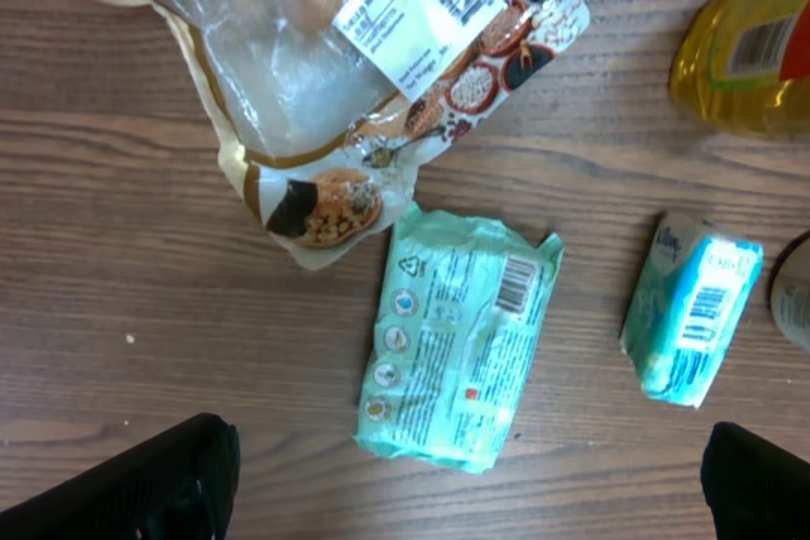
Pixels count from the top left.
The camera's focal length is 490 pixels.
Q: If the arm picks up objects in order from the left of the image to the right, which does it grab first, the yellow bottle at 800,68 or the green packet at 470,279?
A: The green packet.
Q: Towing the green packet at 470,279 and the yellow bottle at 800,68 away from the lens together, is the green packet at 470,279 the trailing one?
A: No.
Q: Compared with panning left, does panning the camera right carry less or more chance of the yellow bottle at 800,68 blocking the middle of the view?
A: More.
